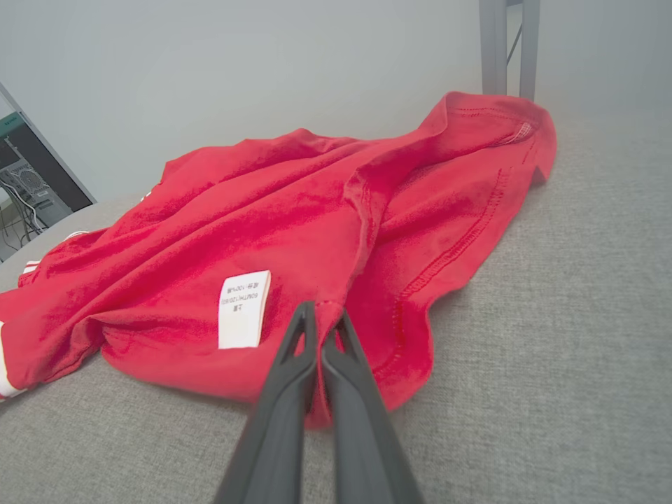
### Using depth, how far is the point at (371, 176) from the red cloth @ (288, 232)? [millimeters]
About 60 mm apart.

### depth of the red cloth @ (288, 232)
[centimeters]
The depth is 21.6 cm.

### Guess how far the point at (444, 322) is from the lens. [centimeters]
Somewhere near 14.7 cm.

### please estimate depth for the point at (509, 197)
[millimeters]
Depth: 181 mm.

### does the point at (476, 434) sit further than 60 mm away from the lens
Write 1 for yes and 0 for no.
1

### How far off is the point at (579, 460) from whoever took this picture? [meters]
Somewhere near 0.098 m.

